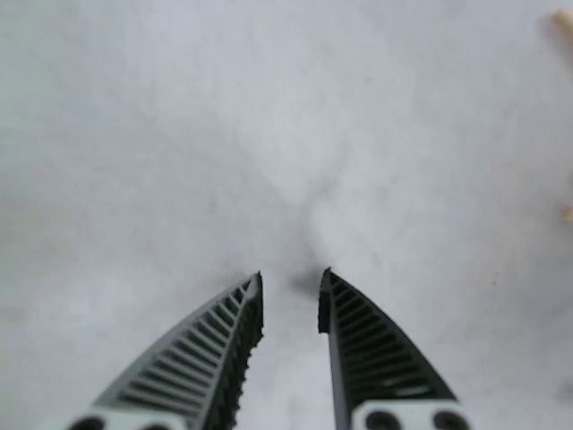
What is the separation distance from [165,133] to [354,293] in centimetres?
7.1

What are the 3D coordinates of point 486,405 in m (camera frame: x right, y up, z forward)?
(0.068, -0.064, 0.138)

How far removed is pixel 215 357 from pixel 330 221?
0.175 feet

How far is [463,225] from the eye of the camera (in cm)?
12.3

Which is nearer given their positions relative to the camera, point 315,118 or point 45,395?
point 315,118

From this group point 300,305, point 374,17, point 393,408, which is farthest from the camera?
point 300,305

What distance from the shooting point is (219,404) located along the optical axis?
0.08m

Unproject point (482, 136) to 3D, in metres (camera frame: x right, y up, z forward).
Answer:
(0.056, 0.023, 0.117)

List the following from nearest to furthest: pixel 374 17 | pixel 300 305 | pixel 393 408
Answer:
pixel 393 408 < pixel 374 17 < pixel 300 305

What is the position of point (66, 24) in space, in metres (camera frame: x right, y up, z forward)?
(-0.060, 0.053, 0.111)

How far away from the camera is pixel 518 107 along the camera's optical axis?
0.12 metres

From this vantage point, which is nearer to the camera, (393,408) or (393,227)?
(393,408)

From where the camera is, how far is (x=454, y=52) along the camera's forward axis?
0.366 ft

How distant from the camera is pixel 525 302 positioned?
0.13 m

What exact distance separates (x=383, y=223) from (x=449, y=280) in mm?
29

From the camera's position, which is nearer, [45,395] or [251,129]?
[251,129]

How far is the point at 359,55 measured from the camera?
112mm

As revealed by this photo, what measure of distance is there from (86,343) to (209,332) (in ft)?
0.20

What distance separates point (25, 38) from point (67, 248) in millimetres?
61

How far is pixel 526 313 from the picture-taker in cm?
13.0

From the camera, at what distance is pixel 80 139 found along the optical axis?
11.9cm

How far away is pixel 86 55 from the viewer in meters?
0.11

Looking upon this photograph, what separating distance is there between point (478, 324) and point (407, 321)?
23 millimetres
